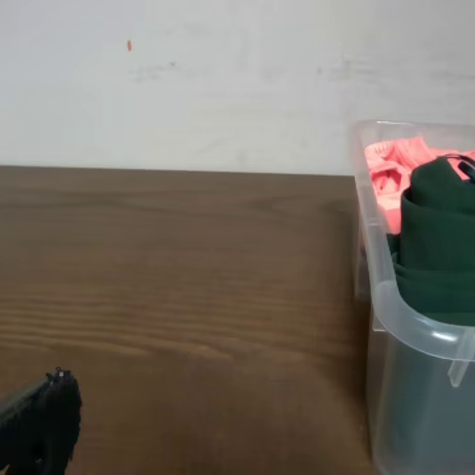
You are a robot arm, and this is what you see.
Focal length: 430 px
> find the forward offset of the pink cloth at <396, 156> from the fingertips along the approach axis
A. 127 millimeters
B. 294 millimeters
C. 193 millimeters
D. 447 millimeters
B
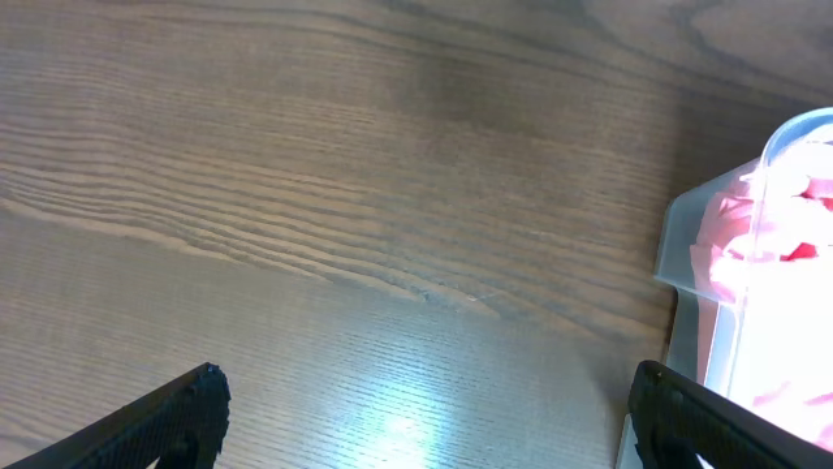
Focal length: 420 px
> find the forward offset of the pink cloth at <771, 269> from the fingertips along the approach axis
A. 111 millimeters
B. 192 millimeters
A
